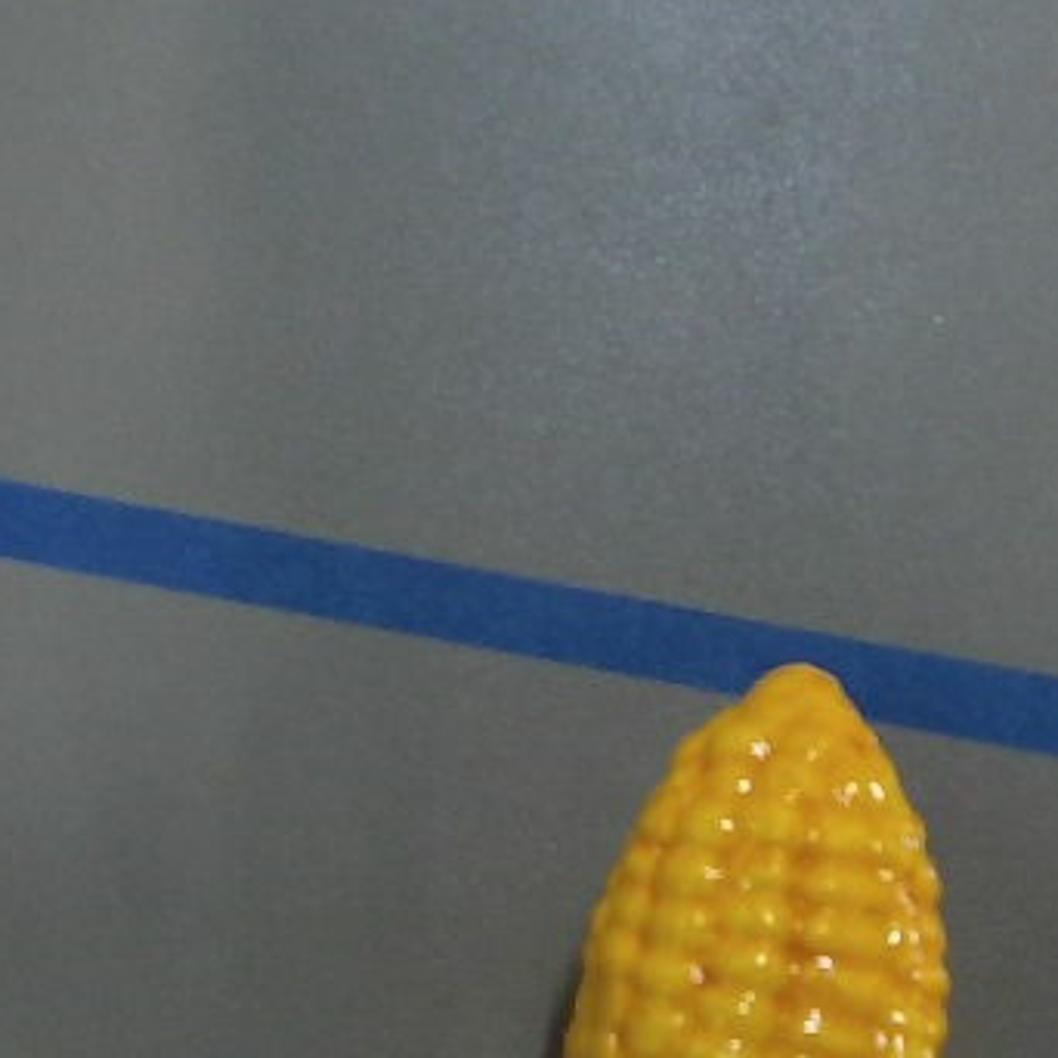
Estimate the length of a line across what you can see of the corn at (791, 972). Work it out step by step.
Real span: about 3.7 cm
Opposite edges: (587, 952), (944, 988)
Span in the image = sqrt((944 - 587)^2 + (988 - 952)^2) = 359 px
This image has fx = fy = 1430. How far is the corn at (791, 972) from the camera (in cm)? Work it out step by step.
Distance from the camera = focal length * real span / span in the image = 1430 * 3.7 / 359 = 14.7 cm
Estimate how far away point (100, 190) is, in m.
0.197
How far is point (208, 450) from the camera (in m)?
0.189
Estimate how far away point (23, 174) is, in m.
0.197
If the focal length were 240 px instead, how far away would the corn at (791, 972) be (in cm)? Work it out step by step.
Distance from the camera = focal length * real span / span in the image = 240 * 3.7 / 359 = 2.5 cm
